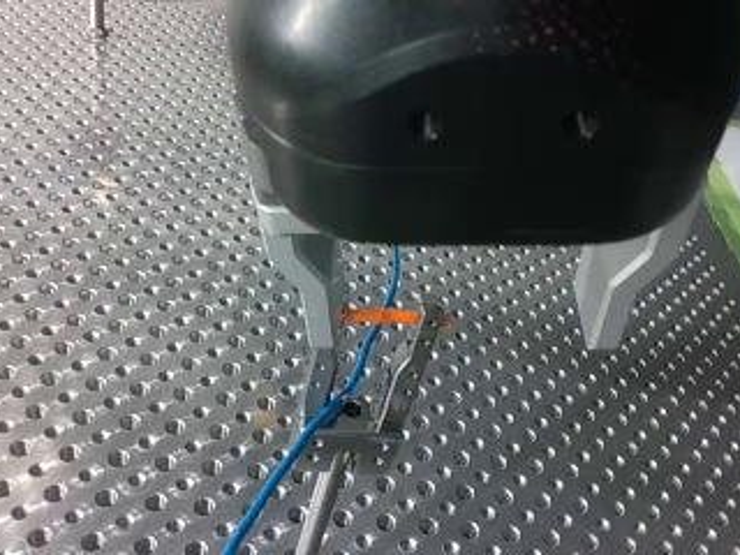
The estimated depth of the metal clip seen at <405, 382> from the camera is 19.2cm.
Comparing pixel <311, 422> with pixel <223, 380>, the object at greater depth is pixel <223, 380>.
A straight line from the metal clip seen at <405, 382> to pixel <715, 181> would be 59.2cm long.
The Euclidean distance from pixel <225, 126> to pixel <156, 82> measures 7.8cm.
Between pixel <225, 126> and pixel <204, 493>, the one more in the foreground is pixel <204, 493>.
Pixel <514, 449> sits 36.7cm from the camera.
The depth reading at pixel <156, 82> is 57.8cm.
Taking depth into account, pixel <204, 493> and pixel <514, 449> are 15.9cm apart.
